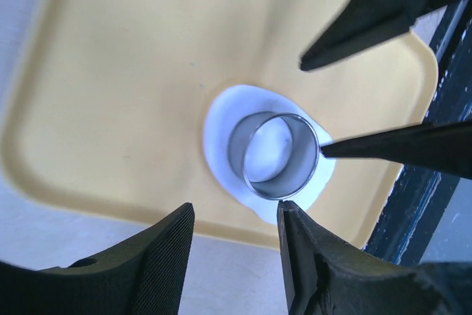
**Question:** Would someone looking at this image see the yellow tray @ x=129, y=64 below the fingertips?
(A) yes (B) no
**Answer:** B

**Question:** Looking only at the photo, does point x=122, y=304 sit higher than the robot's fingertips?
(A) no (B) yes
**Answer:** A

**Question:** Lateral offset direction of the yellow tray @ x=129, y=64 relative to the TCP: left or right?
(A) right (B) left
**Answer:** B

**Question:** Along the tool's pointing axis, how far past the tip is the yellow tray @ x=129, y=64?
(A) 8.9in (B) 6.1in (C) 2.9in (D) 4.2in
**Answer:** C

